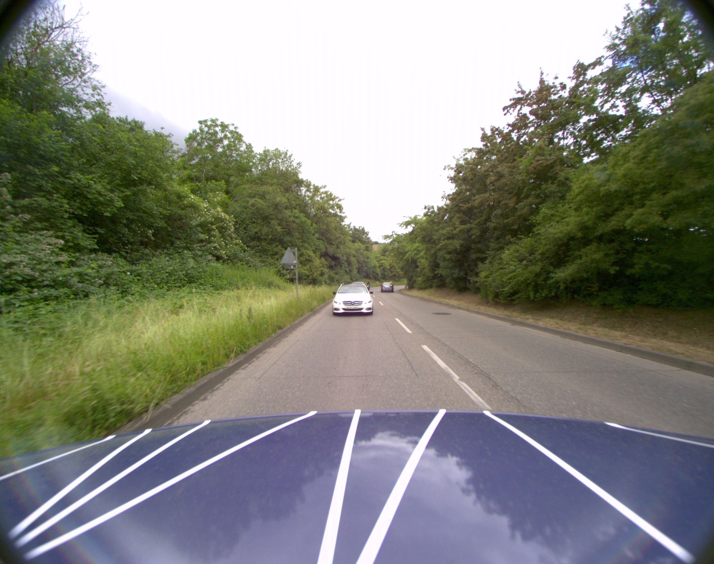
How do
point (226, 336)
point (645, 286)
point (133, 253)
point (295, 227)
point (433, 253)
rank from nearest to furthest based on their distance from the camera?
point (226, 336) < point (645, 286) < point (133, 253) < point (433, 253) < point (295, 227)

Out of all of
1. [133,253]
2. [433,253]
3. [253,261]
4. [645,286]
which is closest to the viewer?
[645,286]

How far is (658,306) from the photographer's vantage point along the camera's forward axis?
6.35 metres

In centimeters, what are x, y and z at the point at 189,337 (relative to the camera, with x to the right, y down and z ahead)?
(-302, 94, 448)

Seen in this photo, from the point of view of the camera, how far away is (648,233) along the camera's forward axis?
4.51m

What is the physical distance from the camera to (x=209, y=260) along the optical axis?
16.6 metres

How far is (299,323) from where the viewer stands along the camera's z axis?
9.39 m

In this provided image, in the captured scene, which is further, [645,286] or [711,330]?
[645,286]

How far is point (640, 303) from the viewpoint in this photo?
6554mm

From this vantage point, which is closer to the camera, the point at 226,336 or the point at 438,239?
the point at 226,336

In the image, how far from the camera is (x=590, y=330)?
278 inches

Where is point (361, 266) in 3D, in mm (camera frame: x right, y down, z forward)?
(881, -4715, 63670)

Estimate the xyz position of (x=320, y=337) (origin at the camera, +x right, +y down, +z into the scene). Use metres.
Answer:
(-1.14, 1.60, 7.60)

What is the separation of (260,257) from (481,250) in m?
18.3

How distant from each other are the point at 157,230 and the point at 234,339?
550 inches

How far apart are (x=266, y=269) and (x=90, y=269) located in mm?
12615

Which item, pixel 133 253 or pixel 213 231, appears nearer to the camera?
pixel 133 253

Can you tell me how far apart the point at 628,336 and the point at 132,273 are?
59.0 feet

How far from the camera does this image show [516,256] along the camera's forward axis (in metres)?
9.93

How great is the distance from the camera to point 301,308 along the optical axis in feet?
35.2

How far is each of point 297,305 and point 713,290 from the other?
456 inches

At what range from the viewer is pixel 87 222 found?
10.5 m

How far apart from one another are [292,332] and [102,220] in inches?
424
